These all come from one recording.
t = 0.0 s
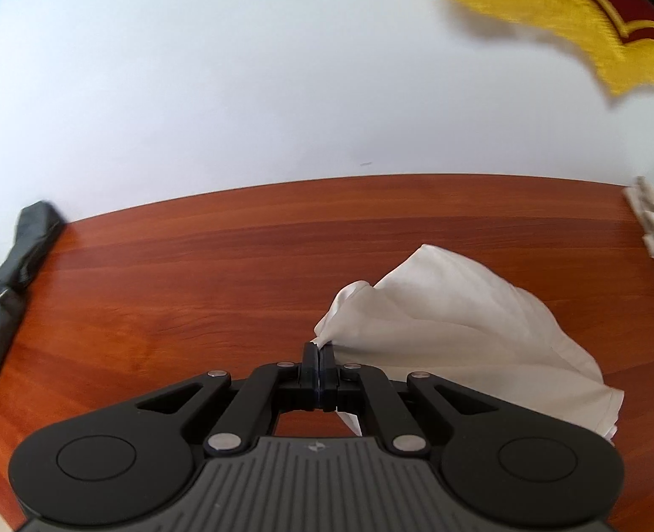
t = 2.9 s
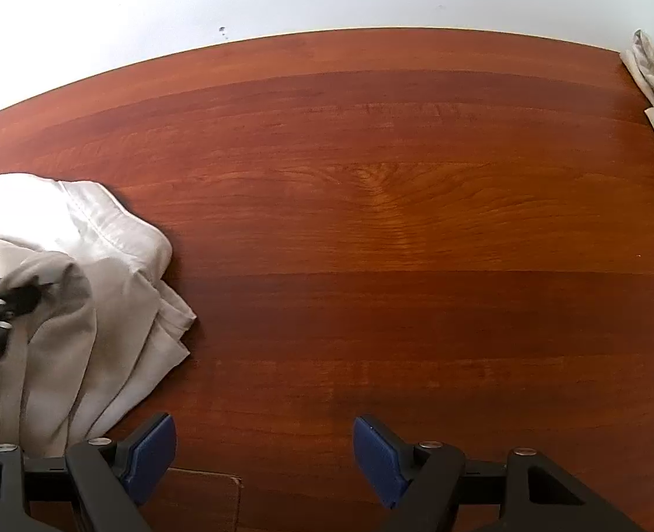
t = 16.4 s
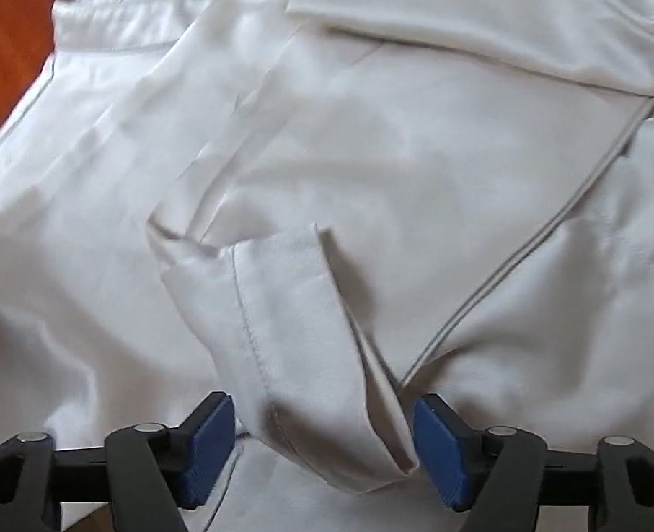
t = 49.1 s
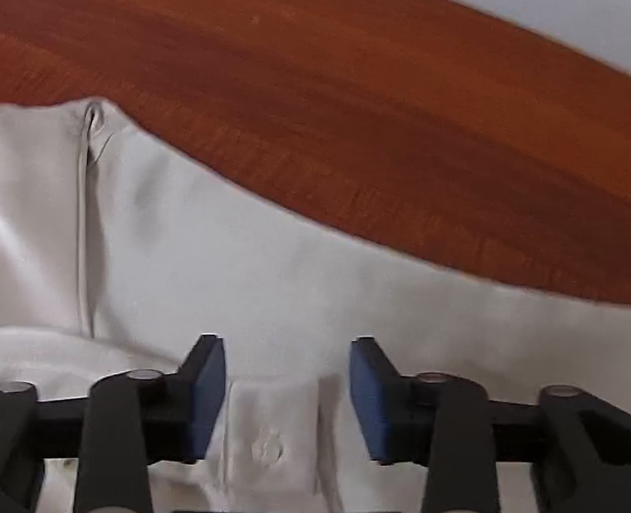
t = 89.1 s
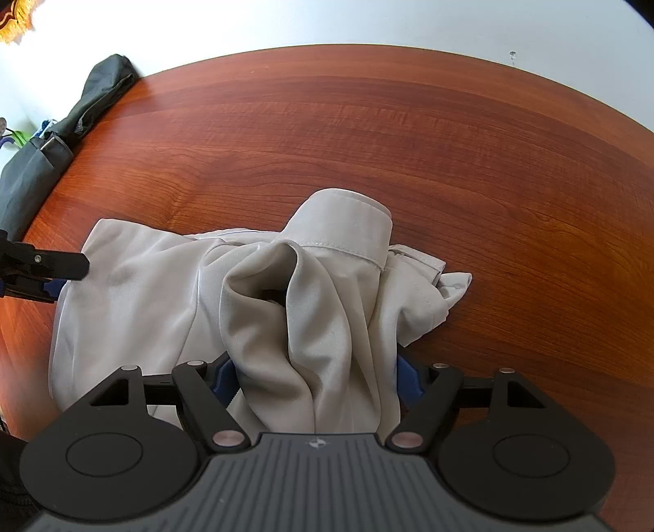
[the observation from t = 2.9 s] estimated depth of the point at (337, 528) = 213 millimeters
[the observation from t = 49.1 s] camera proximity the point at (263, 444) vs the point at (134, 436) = The point at (134, 436)
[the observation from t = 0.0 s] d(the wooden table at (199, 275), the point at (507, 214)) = 445 millimeters
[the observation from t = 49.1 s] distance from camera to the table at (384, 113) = 313 millimeters
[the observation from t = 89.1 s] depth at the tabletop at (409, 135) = 241 millimeters
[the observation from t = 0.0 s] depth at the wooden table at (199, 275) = 421 millimeters
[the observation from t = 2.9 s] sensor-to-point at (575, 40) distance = 480 millimeters
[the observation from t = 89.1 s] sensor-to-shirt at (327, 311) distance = 118 millimeters
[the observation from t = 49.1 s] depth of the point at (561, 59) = 340 millimeters
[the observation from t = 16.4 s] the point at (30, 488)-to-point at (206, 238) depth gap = 195 millimeters
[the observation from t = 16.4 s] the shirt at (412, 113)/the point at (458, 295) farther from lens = The shirt at (412, 113)
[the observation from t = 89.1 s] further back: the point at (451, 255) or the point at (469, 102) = The point at (469, 102)
